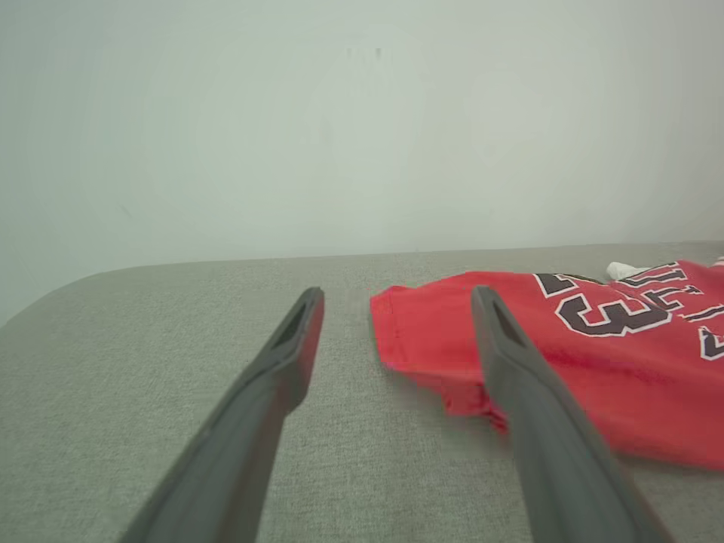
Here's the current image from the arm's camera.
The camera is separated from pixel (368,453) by 22 cm.
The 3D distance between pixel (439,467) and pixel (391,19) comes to 56 cm.
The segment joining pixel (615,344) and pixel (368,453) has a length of 19 cm.
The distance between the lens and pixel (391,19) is 51 cm.
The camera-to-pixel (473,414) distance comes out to 23 cm.
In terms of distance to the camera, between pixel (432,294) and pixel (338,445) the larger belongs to pixel (432,294).
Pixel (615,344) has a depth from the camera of 25 cm.
